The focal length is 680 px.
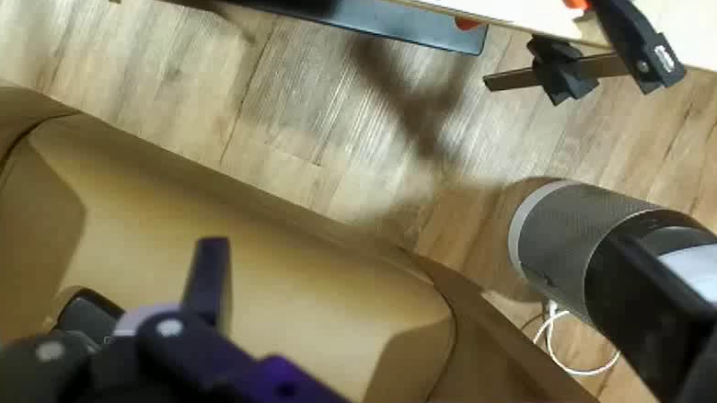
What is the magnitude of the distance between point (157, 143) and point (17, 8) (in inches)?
12.45

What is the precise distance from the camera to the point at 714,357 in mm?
106

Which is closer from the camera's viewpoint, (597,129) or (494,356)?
(494,356)

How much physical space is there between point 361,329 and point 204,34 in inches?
23.95

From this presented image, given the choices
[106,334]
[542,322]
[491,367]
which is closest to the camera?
[106,334]

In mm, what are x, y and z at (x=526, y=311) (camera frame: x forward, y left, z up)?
(1288, -307, -203)

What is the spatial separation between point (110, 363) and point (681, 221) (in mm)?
1051

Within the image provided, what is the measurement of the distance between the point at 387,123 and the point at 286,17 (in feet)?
0.826

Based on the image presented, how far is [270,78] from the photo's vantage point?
45.13 inches

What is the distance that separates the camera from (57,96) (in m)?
1.086

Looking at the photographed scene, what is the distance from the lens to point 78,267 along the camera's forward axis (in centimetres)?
68.9

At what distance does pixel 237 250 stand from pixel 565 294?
59.3 cm

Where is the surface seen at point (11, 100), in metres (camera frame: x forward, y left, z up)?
(0.814, 0.438, 0.128)

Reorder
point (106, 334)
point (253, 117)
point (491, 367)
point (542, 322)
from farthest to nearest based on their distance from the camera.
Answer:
point (542, 322) > point (253, 117) > point (491, 367) > point (106, 334)

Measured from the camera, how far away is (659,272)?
5.69 inches

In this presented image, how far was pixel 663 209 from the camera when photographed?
105.9 centimetres

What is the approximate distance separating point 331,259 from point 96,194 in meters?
0.278

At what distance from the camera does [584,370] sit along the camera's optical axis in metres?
1.363

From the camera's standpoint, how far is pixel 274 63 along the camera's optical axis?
114.4cm

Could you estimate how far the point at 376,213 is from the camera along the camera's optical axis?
1210mm

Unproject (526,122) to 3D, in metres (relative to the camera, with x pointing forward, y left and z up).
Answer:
(1.234, -0.295, 0.140)

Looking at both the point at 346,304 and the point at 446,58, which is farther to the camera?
the point at 446,58

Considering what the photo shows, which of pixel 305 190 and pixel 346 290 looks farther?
pixel 305 190
